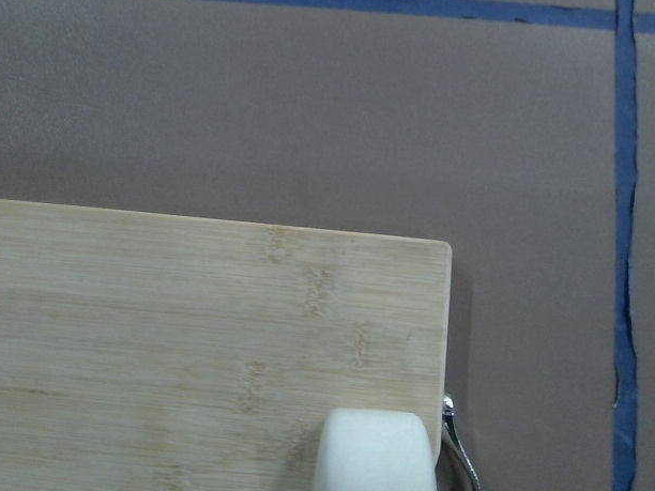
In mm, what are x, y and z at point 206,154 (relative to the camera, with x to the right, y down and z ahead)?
(-53, -40, 217)

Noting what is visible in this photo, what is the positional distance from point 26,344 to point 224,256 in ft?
0.273

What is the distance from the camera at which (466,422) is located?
0.199 m

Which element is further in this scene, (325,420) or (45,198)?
(45,198)

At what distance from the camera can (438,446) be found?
18.6cm

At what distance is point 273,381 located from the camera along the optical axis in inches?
7.40

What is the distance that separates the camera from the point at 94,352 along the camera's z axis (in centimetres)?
19.1

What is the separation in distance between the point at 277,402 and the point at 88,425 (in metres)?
0.072

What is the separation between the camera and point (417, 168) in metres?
0.215

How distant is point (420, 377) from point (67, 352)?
0.443 ft

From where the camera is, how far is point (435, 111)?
21.9 cm

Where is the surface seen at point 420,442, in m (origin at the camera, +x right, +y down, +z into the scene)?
(0.029, 0.062, 0.156)

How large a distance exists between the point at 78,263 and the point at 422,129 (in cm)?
15.2

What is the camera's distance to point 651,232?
20.9 cm

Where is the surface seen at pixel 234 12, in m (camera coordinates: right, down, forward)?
(-0.042, -0.106, 0.227)

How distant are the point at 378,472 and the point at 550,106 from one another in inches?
6.65

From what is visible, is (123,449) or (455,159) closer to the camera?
(123,449)

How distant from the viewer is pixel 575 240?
0.687 feet

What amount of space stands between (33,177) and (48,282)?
0.173 feet

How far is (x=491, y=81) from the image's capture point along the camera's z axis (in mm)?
220
